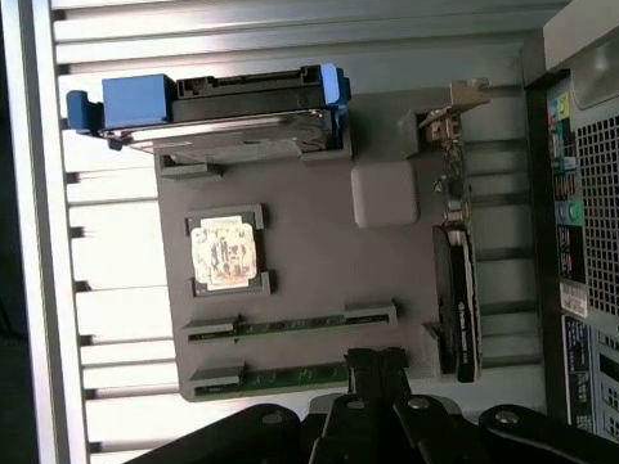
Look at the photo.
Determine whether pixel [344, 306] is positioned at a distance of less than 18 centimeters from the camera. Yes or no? no
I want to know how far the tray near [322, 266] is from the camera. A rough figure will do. around 36 centimeters
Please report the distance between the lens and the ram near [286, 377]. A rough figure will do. around 36 centimeters
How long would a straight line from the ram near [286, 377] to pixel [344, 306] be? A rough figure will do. around 6 centimeters
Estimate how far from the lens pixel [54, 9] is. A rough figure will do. around 38 centimeters
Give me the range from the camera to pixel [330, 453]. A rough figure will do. around 9 centimeters
